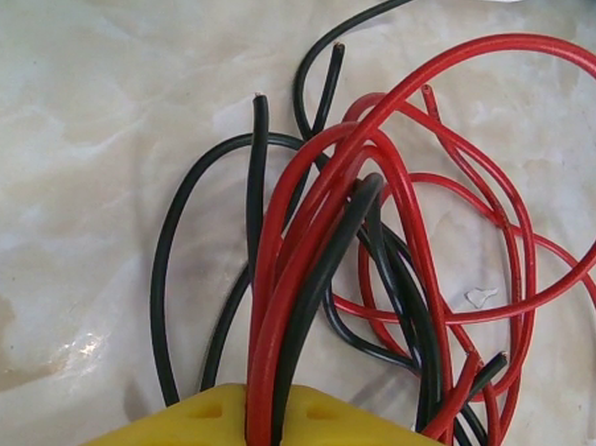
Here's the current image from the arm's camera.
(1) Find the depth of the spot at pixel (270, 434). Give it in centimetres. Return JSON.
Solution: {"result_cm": 7.0}
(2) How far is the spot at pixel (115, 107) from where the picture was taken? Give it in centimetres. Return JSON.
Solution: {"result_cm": 13.2}
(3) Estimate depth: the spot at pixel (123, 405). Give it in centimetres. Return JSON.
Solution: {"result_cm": 11.5}
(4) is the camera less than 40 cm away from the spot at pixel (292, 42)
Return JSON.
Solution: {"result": true}
